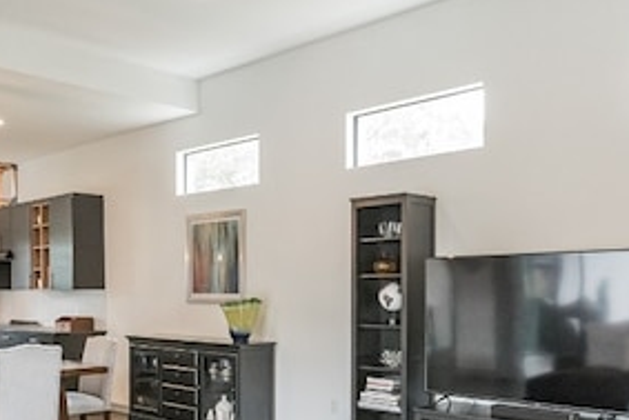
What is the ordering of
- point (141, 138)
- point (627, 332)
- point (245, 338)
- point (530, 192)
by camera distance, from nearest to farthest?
point (627, 332), point (530, 192), point (245, 338), point (141, 138)

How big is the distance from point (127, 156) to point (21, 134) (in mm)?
1193

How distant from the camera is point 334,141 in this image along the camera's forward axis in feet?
19.4

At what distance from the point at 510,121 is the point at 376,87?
3.81 feet

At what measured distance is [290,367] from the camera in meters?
6.13

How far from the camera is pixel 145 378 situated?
6.91m

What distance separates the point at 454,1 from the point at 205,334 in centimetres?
370

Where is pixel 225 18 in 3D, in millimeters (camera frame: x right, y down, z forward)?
(-662, -1402, 5562)

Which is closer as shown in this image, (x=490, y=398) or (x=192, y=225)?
(x=490, y=398)

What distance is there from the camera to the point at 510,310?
4460 millimetres

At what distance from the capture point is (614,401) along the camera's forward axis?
4.03 meters

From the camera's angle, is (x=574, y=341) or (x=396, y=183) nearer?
(x=574, y=341)

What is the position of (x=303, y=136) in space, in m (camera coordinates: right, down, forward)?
(-0.10, -0.60, 6.16)

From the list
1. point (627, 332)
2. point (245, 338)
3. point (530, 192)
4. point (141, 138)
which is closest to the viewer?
point (627, 332)

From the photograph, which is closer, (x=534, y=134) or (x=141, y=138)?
(x=534, y=134)

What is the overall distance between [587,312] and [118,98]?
14.2ft

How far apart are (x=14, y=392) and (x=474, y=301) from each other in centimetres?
305

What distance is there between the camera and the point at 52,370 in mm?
4969

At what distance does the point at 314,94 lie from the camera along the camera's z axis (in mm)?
6101

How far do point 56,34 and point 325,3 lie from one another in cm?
217

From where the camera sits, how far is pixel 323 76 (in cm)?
605

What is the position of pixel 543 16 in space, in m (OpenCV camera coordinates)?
(1.43, -1.20, 4.76)

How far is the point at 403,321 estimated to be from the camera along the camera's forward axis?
501 cm
